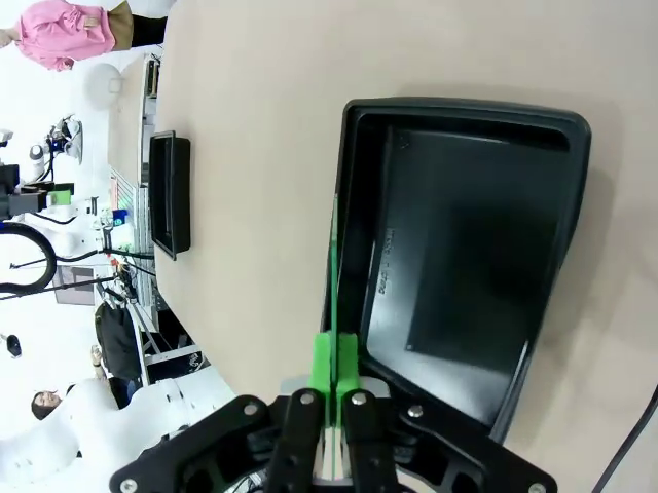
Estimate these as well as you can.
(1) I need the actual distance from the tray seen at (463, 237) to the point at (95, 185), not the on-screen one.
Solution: About 290 cm
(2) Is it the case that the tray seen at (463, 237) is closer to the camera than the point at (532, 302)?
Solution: No
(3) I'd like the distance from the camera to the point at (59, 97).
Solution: About 209 cm
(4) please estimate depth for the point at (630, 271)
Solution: About 12 cm
